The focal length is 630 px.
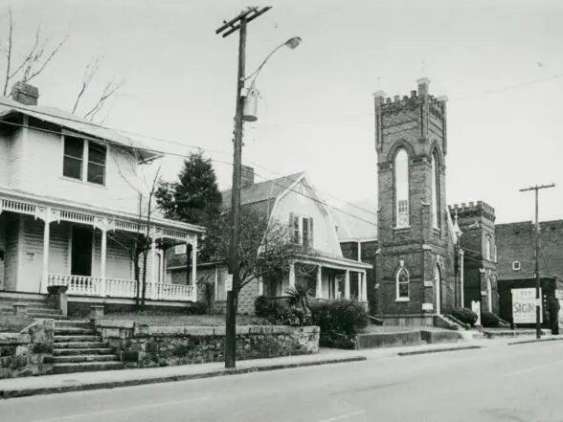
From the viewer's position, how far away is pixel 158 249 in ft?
86.3

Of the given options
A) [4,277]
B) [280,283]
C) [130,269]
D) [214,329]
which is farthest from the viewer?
[280,283]

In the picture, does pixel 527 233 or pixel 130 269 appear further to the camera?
pixel 527 233

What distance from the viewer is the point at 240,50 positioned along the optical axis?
17.6 m

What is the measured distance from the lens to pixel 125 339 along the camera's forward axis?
15.6 meters

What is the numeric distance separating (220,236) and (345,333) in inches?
261

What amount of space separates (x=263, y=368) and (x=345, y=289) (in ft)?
58.5

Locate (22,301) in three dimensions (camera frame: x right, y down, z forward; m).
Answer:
(-7.90, 2.77, 19.12)

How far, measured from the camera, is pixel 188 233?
81.0 ft

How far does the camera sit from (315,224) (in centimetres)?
3503

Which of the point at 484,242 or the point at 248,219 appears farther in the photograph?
the point at 484,242

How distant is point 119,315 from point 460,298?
27.5 metres

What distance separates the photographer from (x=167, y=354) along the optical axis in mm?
16395

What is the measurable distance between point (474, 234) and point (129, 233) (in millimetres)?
29189

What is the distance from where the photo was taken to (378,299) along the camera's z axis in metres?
39.6

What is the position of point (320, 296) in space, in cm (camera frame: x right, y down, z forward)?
(196, 431, 3168)

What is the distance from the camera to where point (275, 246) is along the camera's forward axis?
2550 centimetres

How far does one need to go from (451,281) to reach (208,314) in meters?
21.3

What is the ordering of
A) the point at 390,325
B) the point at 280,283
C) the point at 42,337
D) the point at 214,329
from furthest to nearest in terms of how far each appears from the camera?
the point at 390,325
the point at 280,283
the point at 214,329
the point at 42,337

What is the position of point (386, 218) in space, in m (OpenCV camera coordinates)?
(6.69, 0.49, 39.99)

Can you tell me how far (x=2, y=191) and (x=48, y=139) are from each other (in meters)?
4.18

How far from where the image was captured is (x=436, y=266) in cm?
3902
